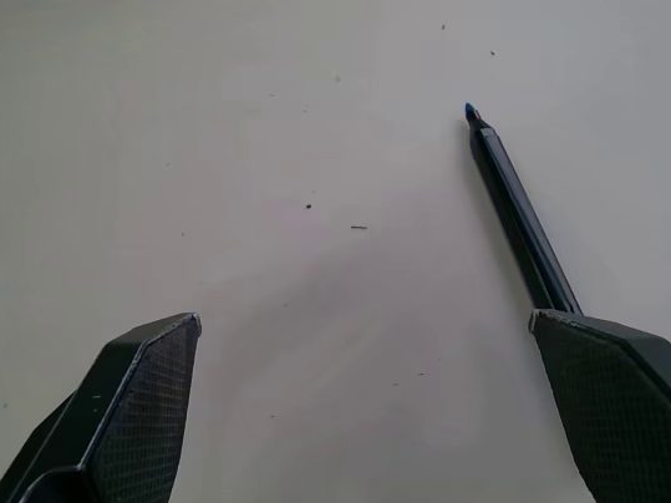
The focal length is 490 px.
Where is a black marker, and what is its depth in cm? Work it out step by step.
Pixel: (545, 280)
Edges: (501, 219), (530, 205)
Apparent span = sqrt((530 - 501)^2 + (219 - 205)^2) = 32 px
Real span: about 1.0 cm
Depth = focal length * real span / apparent span = 490 * 1.0 / 32 = 15.3 cm
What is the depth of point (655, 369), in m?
0.067
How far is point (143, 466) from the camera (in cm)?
7.2
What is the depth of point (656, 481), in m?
0.065
